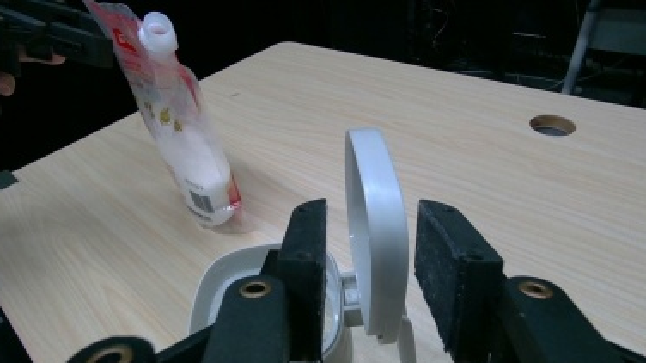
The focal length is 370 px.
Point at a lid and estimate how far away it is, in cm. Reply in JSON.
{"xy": [377, 210], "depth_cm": 11.8}
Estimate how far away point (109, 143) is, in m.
0.528
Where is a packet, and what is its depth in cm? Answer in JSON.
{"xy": [162, 81], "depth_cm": 27.1}
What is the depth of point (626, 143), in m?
0.404
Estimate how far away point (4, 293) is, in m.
0.341
